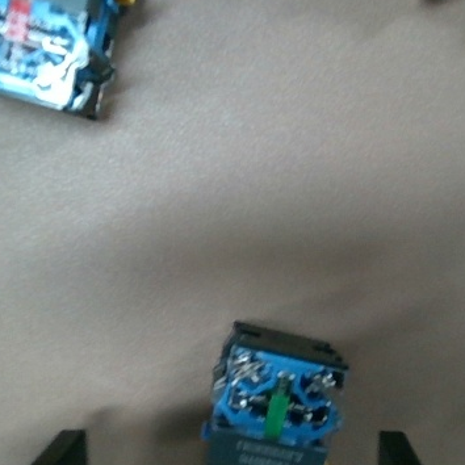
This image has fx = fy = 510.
How far is it from the fingertips to the red button near x=268, y=444? No need to be exact. Tell me briefly. -> Distance from the claw tips to the red button near x=268, y=444 is estimated at 1 inch.
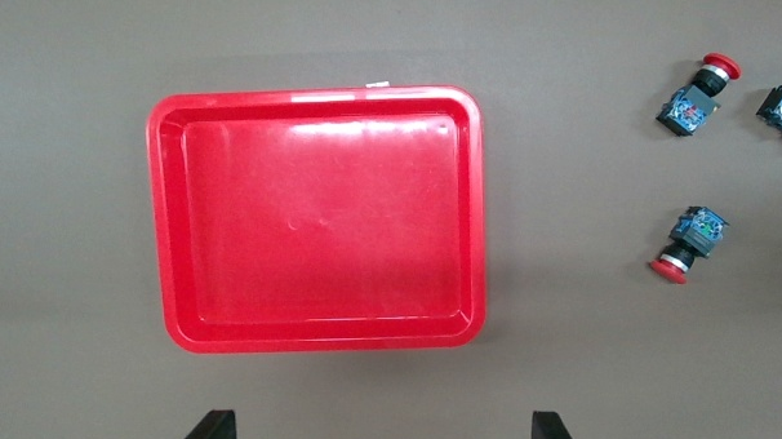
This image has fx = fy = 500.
How far is it from the fingertips to the red tray near x=169, y=226? No need to be exact. Tell me briefly. -> Distance from the claw tips to the red tray near x=169, y=226 is estimated at 17 inches.
